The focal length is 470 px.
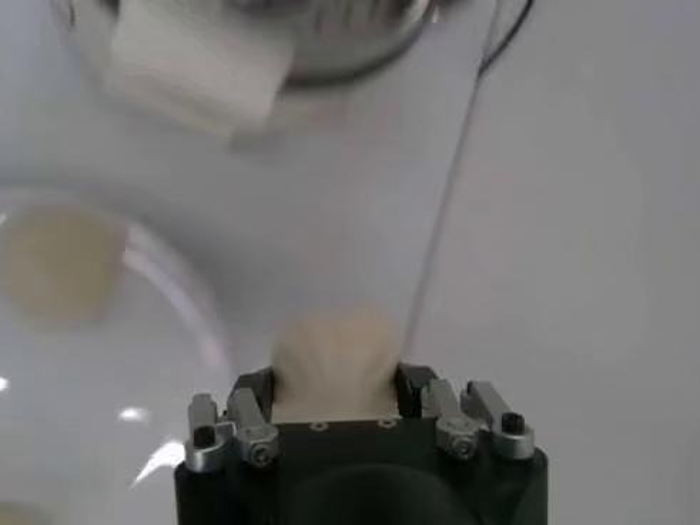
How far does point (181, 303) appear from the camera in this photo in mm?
383

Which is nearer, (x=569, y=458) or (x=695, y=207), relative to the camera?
(x=569, y=458)

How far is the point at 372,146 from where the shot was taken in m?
0.491

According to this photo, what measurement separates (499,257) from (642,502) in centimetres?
42.3

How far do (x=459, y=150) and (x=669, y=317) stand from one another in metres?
0.426

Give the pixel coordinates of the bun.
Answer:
(335, 357)

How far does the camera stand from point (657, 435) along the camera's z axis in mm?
694

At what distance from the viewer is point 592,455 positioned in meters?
0.632

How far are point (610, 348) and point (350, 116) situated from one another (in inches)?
18.54

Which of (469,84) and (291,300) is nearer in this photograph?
(291,300)

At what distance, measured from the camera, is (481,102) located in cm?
55.8

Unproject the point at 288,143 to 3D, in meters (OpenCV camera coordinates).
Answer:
(-0.059, -0.113, 0.446)

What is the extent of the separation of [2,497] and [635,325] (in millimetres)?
743

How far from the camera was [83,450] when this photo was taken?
1.139ft

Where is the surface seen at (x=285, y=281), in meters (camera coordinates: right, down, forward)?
(-0.061, 0.018, 0.440)

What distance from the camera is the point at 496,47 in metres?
0.570

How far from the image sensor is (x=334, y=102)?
470mm

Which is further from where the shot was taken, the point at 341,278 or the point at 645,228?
the point at 645,228
